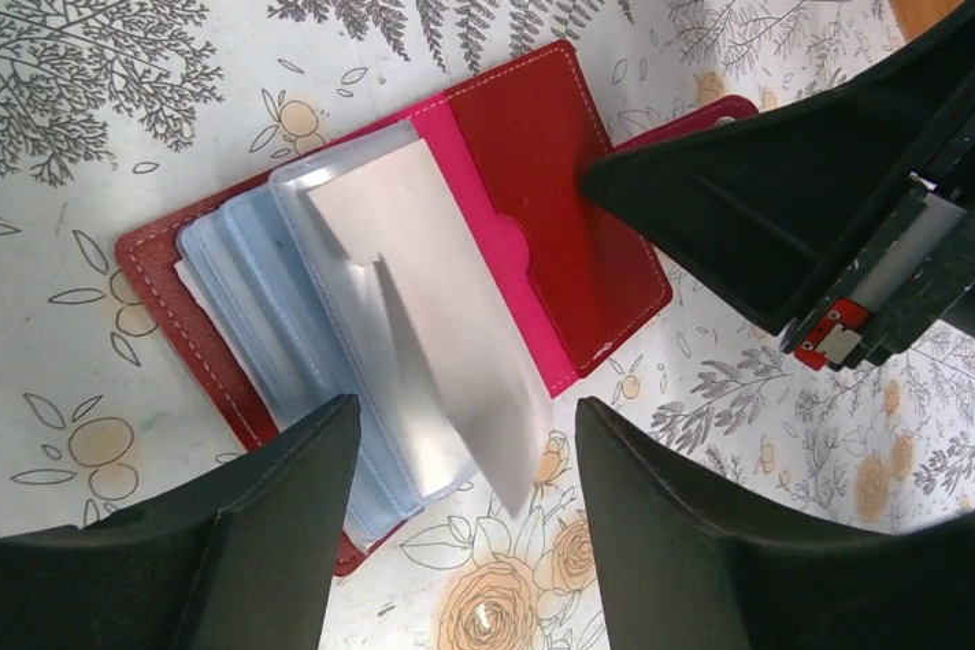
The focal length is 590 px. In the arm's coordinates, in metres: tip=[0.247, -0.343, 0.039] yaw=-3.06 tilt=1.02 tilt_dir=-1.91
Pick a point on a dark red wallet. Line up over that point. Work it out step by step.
Dark red wallet: pixel (551, 205)
Where the gripper would land: (457, 406)
Offset right in the picture: about 0.049 m
Offset up in the picture: about 0.064 m
Picture right, in the arm's axes = (cos(yaw), sin(yaw)) = (cos(-3.06), sin(-3.06)) = (-0.997, -0.082)
Picture up, in the arm's axes = (-sin(yaw), cos(yaw)) = (0.082, -0.997)
Move = offset right * picture right + offset up * picture up = 0.049 * (-0.997, -0.082) + 0.064 * (0.082, -0.997) = (-0.044, -0.068) m
Goal = tip + move = (0.247, -0.343) + (-0.044, -0.068) = (0.203, -0.411) m
Length of the move = sqrt((-0.044)^2 + (-0.068)^2) = 0.081 m
Lined up before moving (within 0.02 m)? 0.081 >= 0.02, so no
